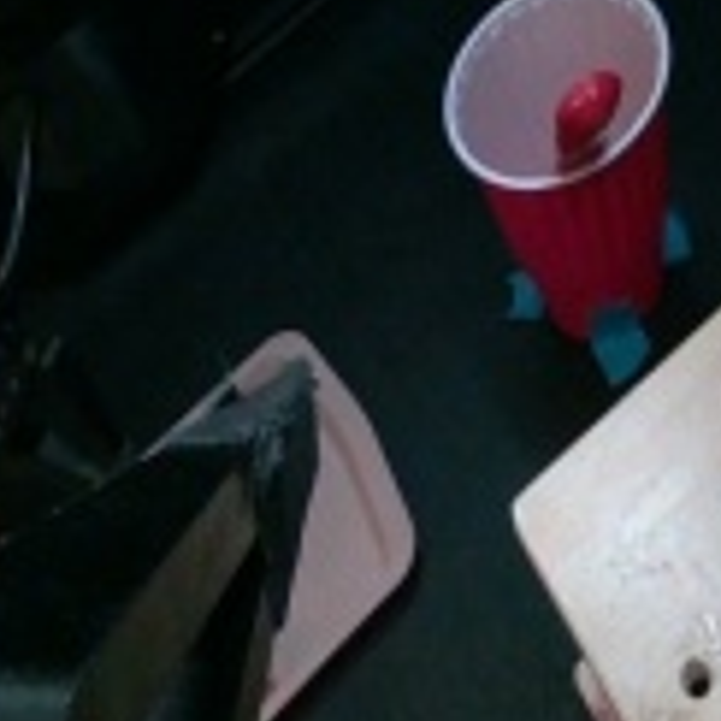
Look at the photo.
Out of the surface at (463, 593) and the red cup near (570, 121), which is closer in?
the red cup near (570, 121)
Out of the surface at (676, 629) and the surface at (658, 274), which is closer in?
the surface at (676, 629)
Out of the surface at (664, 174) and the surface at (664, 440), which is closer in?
the surface at (664, 440)
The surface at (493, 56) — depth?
16.6 inches
